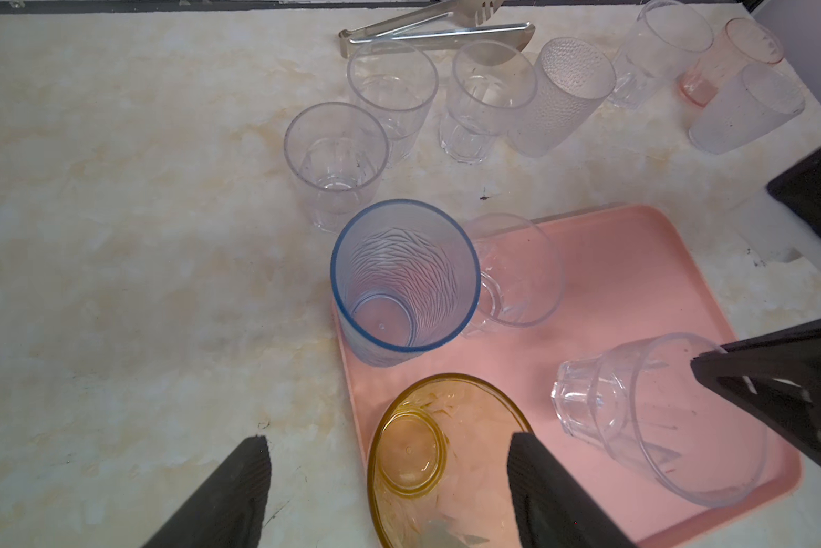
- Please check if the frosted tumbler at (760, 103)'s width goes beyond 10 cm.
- no
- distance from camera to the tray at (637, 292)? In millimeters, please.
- 364 mm
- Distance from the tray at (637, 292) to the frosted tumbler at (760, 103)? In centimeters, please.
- 23.8 cm
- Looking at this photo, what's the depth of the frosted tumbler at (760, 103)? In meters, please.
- 0.380 m
